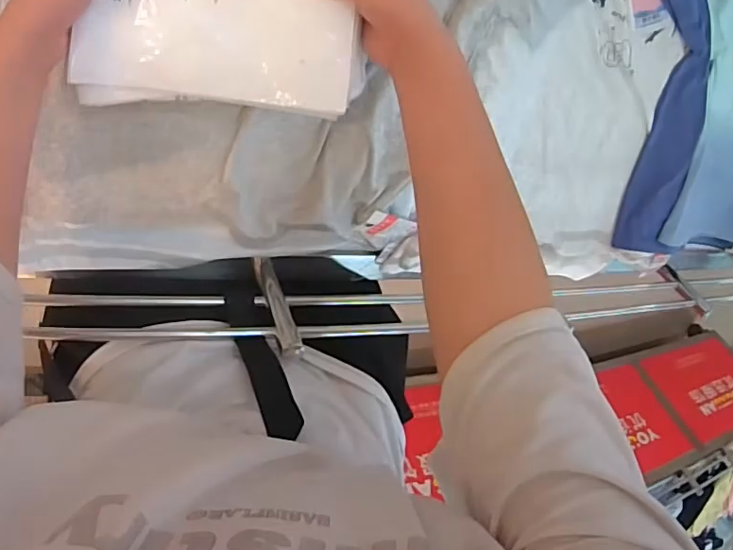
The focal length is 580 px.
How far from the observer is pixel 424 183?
17.02 inches

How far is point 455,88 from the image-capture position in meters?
0.413

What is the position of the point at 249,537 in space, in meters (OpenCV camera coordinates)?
(-0.054, 0.135, 0.270)

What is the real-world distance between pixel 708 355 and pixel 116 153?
280.4 centimetres

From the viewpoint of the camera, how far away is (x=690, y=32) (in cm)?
64.2

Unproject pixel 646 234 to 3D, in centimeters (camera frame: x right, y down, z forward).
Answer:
(44.2, -5.4, 83.3)

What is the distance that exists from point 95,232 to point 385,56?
0.356 meters

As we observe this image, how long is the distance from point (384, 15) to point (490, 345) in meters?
0.259

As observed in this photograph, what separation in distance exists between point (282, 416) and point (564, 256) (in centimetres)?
53.8

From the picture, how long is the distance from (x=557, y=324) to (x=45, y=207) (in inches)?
19.04

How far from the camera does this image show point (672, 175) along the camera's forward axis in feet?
2.608

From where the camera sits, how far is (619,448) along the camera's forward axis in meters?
0.315

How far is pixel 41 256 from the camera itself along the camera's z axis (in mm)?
566

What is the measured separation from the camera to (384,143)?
0.590 m

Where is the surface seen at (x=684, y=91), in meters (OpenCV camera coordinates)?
(0.469, -0.243, 0.714)

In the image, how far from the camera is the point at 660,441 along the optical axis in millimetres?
1954

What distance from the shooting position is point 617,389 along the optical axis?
2122mm
